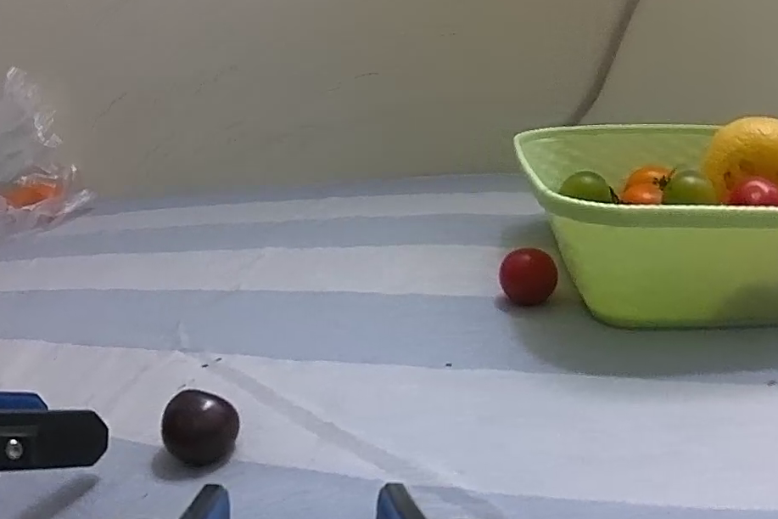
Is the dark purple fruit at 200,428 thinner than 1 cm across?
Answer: No
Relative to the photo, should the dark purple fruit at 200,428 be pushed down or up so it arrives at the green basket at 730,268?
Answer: Up
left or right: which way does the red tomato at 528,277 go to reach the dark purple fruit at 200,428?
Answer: Left
